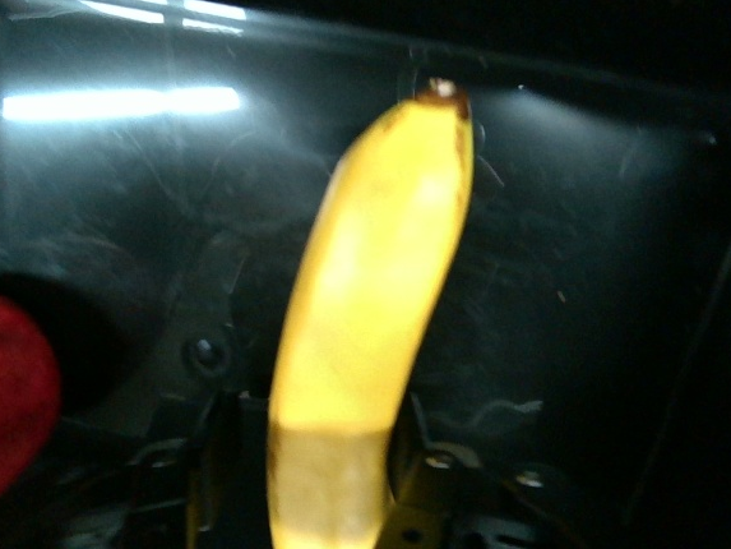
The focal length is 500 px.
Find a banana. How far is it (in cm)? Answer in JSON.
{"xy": [384, 239], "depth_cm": 11.1}
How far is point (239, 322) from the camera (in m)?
0.163
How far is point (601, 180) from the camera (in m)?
0.141
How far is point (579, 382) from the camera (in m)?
0.155
